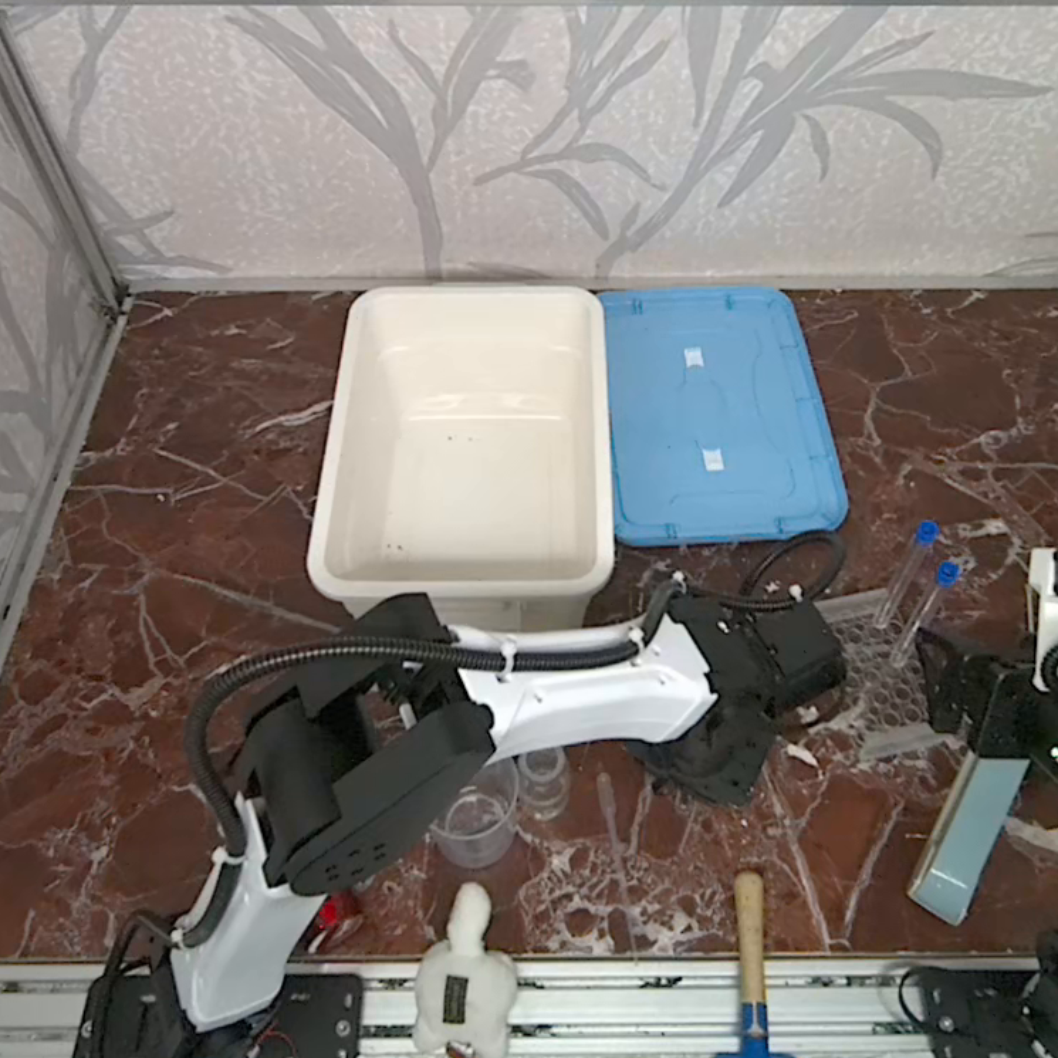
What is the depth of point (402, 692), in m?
0.541
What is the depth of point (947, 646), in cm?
70.5
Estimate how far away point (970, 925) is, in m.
0.786
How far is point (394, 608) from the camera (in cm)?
52.3
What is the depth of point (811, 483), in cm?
106.1
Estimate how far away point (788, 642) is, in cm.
70.7
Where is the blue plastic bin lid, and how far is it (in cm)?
(744, 450), 108.0 cm
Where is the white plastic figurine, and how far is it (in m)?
(465, 990), 0.737 m
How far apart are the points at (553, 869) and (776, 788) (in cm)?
19.5
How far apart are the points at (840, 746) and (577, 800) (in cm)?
22.9
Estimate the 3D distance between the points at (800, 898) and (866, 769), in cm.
12.3
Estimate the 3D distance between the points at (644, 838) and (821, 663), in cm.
24.3
